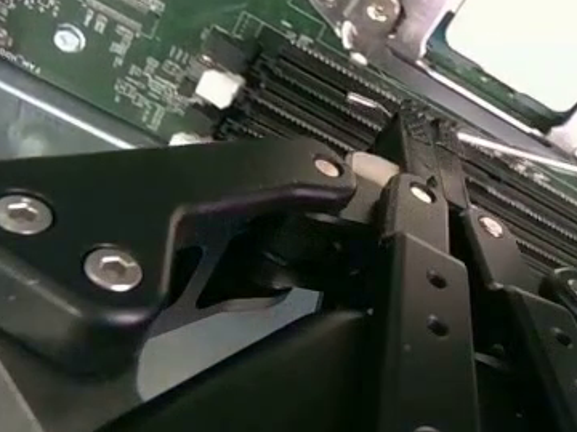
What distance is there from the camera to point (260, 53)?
155mm

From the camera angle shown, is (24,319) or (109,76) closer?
(24,319)

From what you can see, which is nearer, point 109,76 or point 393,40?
point 393,40

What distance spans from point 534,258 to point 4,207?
0.513ft

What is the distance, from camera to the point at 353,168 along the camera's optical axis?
0.125 m

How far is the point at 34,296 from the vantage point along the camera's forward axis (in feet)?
0.227

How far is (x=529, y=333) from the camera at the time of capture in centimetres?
8.8

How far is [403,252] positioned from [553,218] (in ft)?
0.342

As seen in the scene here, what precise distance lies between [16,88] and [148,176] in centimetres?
10.8

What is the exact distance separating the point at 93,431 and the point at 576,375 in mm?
60

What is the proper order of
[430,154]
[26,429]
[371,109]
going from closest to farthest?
[26,429] < [430,154] < [371,109]

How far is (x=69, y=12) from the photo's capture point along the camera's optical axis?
168mm

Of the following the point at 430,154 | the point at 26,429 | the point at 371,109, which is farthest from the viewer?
the point at 371,109

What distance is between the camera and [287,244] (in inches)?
4.26

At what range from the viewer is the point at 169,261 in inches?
3.10

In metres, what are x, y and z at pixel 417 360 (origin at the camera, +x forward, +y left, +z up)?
(0.074, -0.015, -0.017)

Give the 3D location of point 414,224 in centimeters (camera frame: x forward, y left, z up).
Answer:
(10.7, -2.2, -0.1)

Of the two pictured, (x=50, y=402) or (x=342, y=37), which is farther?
(x=342, y=37)

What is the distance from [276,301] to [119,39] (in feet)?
0.309

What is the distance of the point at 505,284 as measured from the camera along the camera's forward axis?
0.104 meters

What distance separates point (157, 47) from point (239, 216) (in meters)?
0.090

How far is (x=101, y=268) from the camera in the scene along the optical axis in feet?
0.240

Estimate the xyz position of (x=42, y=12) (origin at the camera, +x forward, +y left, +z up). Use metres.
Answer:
(0.170, 0.063, 0.053)
